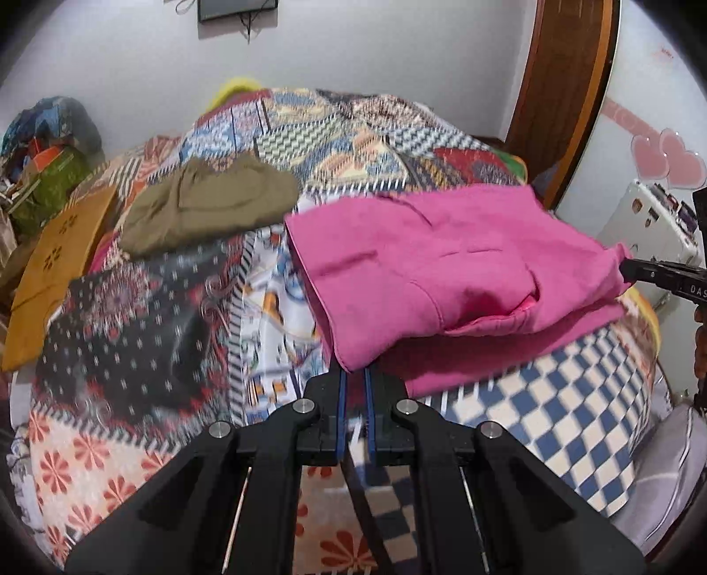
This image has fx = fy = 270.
- Can you tell me which is farther away, the spot at pixel 504,107 or the spot at pixel 185,334?
- the spot at pixel 504,107
- Judging from the image, how far is the spot at pixel 473,330 from the spot at pixel 411,364?
- about 3.7 cm
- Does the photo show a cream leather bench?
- no
- Give a pixel on a patchwork bedspread, and its distance along the optical axis in cm.
- 177,310, 19.4 cm
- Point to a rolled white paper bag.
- I can't spot any rolled white paper bag.
